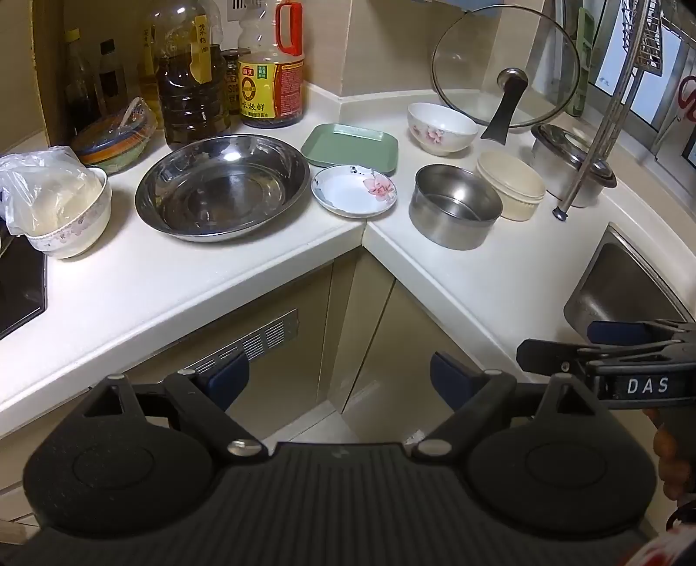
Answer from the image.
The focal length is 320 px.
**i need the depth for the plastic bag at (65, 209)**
9.8 inches.

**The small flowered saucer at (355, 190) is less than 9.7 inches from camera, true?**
No.

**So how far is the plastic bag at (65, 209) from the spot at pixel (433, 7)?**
25.8 inches.

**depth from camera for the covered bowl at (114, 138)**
14.0 inches.

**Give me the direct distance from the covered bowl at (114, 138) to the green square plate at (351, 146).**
14.5 inches.

